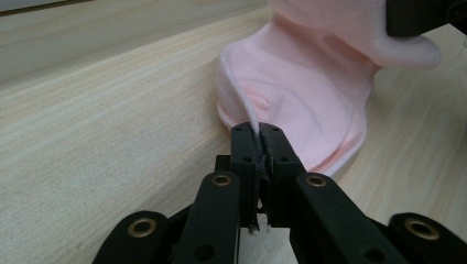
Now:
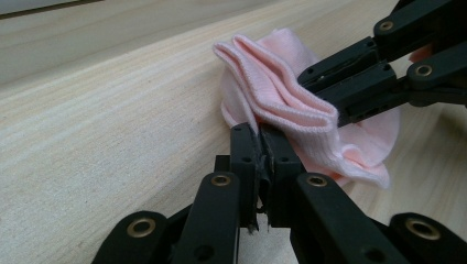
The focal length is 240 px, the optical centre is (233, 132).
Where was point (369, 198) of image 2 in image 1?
[368, 198]
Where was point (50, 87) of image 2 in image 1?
[47, 86]
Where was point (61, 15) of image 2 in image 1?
[58, 14]
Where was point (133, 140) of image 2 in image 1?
[133, 140]
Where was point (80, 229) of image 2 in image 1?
[79, 230]
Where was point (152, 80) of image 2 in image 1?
[151, 80]
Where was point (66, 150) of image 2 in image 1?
[64, 150]
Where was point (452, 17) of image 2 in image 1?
moved
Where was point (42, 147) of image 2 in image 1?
[40, 147]
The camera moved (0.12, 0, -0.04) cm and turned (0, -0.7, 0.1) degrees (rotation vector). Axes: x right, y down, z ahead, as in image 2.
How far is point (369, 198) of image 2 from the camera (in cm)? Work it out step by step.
In image 1: (368, 198)
Lens distortion: small
Without the rotation = (368, 198) rotated by (0, 0.7, -0.1) degrees = (372, 198)
Parallax in x = 372 - 369 = 3 px, too small to triangulate
Depth ≈ 12.5 cm
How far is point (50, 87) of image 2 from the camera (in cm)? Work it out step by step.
In image 1: (47, 86)
Lens distortion: small
Without the rotation = (47, 86) rotated by (0, 0.7, -0.1) degrees = (52, 87)
Parallax in x = 52 - 50 = 2 px, too small to triangulate
Depth ≈ 10.5 cm
